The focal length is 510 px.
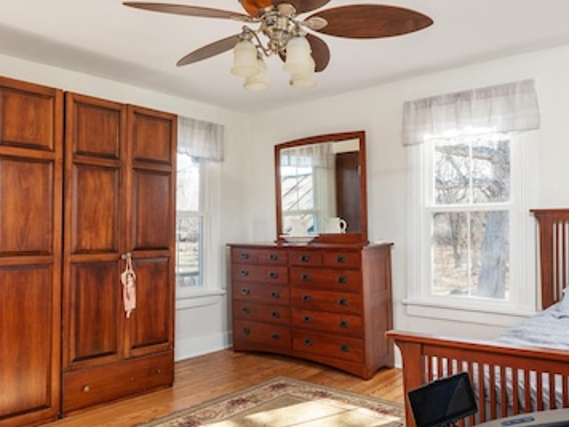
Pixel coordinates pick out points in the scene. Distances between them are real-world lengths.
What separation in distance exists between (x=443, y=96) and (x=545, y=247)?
139cm

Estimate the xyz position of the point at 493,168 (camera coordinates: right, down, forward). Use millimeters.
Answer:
(1603, -338, 4075)

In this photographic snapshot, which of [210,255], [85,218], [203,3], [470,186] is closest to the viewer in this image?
[203,3]

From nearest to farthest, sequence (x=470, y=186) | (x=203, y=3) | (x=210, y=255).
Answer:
(x=203, y=3) < (x=470, y=186) < (x=210, y=255)

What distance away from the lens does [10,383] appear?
2970mm

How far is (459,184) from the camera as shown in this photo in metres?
4.24

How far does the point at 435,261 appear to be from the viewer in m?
4.34

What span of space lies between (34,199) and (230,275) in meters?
2.35

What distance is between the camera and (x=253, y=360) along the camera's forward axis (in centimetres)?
466

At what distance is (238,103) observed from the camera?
5.12 m

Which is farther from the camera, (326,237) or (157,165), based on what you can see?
(326,237)

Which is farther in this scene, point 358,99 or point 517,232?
point 358,99

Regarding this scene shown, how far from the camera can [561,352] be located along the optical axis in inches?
67.2

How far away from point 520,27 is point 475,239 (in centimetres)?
157

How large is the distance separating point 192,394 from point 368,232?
81.3 inches

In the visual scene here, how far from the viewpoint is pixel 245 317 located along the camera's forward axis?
4.91 metres

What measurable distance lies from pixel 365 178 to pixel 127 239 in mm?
2174

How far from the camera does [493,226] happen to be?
4065mm

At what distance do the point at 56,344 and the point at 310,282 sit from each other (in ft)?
6.89

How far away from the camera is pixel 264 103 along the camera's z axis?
16.9 feet

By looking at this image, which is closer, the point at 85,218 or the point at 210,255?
the point at 85,218

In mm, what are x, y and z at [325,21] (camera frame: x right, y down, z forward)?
(165, -796, 2196)

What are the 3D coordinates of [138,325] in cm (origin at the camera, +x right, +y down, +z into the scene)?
(-106, 81, 365)
